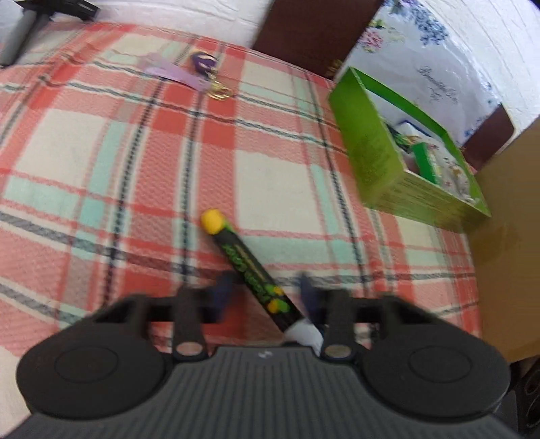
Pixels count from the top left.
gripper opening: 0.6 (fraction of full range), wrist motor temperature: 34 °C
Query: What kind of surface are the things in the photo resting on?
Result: They are resting on a plaid cloth with red, white and green checks.
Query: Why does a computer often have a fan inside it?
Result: The fan moves air to carry heat away so the parts don't get too hot.
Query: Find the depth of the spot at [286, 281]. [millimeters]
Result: Depth: 177 millimeters.
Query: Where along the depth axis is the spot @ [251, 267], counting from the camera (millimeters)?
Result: Estimated at 152 millimeters.
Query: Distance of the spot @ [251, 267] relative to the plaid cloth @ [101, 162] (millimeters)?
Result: Roughly 139 millimeters in a straight line.
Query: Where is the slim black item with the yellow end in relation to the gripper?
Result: It is right next to the gripper's jaws, with its lower end between or just behind them.
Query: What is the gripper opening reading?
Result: 0.6 of its full range
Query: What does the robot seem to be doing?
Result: Reaching for or picking up a slim black object
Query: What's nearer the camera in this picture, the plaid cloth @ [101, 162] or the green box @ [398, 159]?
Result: It's the plaid cloth.
